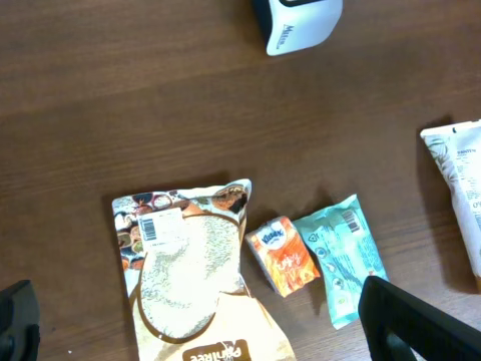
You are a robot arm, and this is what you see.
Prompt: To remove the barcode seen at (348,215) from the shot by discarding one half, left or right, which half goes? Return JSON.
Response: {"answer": "right"}

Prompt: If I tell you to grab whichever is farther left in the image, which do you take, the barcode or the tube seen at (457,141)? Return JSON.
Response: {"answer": "the barcode"}

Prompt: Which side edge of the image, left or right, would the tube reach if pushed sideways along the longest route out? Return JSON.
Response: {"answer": "left"}

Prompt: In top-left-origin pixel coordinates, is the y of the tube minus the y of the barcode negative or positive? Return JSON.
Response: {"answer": "negative"}

